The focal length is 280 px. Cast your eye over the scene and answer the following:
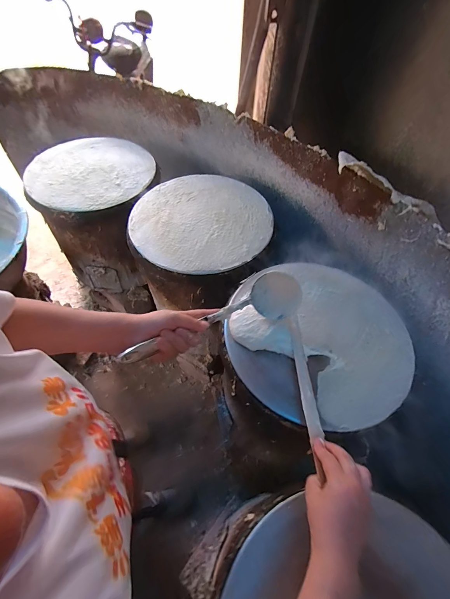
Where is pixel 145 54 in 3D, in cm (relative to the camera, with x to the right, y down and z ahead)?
(-58.3, -180.9, 209.0)

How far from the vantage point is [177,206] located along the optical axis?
30.40 inches

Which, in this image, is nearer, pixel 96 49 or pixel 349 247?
pixel 349 247

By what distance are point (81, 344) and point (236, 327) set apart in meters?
0.279

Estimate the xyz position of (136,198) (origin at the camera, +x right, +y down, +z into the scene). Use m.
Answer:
(-0.251, -0.287, 0.805)

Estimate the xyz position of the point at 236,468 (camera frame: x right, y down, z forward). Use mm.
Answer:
(46, 707, 1182)

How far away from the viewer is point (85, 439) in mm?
302

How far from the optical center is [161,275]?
0.674 meters

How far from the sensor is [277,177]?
0.860 metres

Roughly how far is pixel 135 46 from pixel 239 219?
7.057 ft

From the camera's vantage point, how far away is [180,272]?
2.151ft

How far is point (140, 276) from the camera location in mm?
1102

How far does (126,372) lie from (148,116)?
3.669 ft

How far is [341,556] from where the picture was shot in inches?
12.28

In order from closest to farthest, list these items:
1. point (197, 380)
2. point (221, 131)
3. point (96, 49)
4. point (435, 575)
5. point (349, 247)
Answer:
point (435, 575) < point (349, 247) < point (221, 131) < point (197, 380) < point (96, 49)

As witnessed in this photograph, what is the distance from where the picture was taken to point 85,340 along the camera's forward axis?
0.394 metres

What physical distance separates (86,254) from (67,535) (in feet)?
2.816

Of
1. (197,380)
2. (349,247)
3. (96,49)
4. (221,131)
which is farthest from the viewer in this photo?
(96,49)

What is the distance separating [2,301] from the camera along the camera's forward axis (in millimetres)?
303

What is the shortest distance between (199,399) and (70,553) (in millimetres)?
1175

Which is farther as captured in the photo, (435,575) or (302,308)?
(302,308)

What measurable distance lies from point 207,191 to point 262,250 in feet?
0.858

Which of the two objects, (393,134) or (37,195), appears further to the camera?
(393,134)
